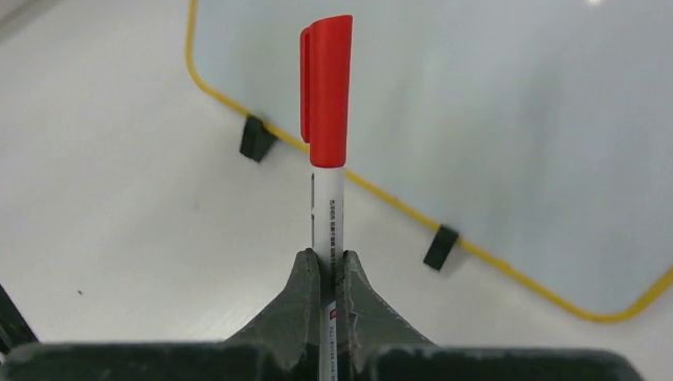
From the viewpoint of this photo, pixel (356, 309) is 0.094 metres away.
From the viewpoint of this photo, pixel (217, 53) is 0.331 metres away.
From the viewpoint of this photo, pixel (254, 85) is 0.324 metres away.
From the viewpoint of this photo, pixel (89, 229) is 0.343 metres away.
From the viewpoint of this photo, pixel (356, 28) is 0.270 metres away.
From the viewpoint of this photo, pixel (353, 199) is 0.333 metres away.
